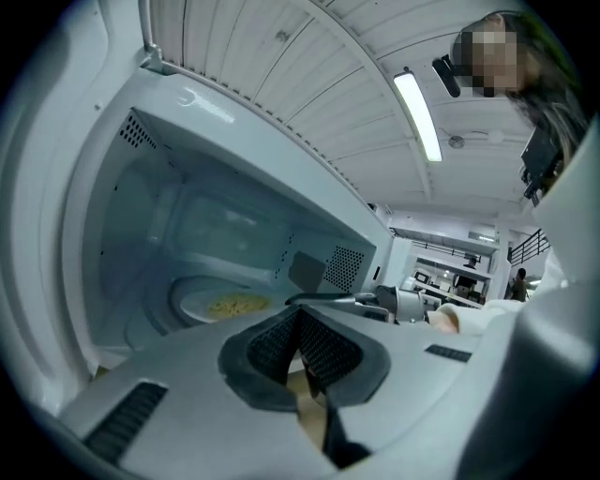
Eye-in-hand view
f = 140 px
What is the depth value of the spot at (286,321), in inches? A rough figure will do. It's about 3 in away.
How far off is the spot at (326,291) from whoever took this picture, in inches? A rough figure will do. Somewhere near 10 in.
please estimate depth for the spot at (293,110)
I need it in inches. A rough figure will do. That's 76 in.
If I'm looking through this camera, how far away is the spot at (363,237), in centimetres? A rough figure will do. The spot at (363,237) sits about 17 cm away.
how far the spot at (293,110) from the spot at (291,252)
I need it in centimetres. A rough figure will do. It's about 273 cm.
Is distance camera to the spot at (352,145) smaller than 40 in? no
